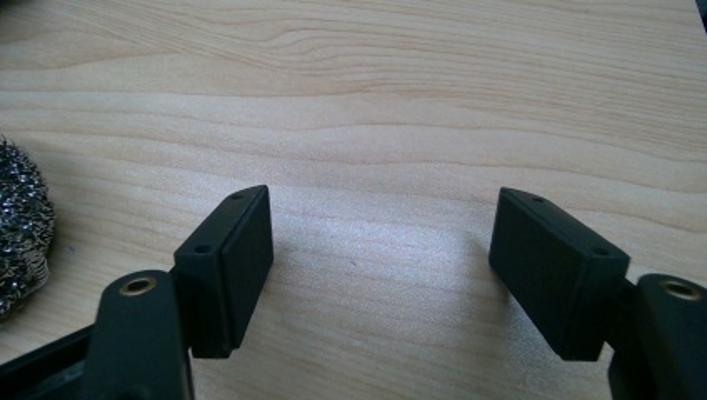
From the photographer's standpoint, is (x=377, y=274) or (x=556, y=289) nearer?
(x=556, y=289)

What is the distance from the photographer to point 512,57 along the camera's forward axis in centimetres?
14.6

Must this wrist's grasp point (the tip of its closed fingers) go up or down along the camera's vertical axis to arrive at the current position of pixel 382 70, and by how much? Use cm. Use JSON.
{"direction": "up", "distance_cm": 5.7}

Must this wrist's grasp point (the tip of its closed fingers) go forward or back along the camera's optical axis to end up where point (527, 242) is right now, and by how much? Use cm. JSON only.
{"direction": "back", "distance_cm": 3.6}

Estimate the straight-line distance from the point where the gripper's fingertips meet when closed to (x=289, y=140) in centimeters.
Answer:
4.3

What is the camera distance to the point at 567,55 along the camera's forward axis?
0.482ft

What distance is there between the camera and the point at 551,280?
70 mm

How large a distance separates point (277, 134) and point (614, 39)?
0.481 ft

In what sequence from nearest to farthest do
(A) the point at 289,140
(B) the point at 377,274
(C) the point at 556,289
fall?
(C) the point at 556,289 < (B) the point at 377,274 < (A) the point at 289,140

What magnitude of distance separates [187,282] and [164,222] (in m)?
0.055

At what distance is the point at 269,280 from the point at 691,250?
125mm

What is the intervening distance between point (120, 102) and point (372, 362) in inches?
4.98

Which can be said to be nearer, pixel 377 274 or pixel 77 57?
pixel 377 274

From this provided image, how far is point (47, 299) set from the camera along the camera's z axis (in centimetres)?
9.9

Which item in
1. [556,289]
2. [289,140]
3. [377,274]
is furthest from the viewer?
[289,140]

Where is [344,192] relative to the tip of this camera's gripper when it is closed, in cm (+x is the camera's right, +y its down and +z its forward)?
(-1.2, -0.9, 0.3)

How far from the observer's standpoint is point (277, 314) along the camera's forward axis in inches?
3.85

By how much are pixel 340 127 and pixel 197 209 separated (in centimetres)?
5.5

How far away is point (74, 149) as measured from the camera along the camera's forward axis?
4.86 inches

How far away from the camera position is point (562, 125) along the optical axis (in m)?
0.129

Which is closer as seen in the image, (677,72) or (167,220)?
(167,220)

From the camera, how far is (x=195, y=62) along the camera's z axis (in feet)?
0.470

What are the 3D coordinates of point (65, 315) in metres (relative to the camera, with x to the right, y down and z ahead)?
(-0.078, 0.031, 0.097)

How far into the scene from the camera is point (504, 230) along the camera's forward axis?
0.282 ft

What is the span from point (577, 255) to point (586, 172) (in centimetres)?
7.1

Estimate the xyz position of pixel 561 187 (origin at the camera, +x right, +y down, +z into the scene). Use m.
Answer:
(0.068, -0.004, 0.117)

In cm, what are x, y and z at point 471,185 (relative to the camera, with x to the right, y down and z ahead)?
(3.8, -0.4, 11.7)
